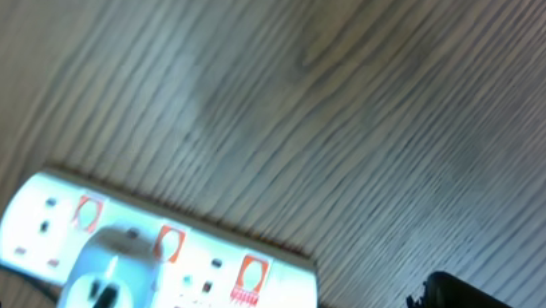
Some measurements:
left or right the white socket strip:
right
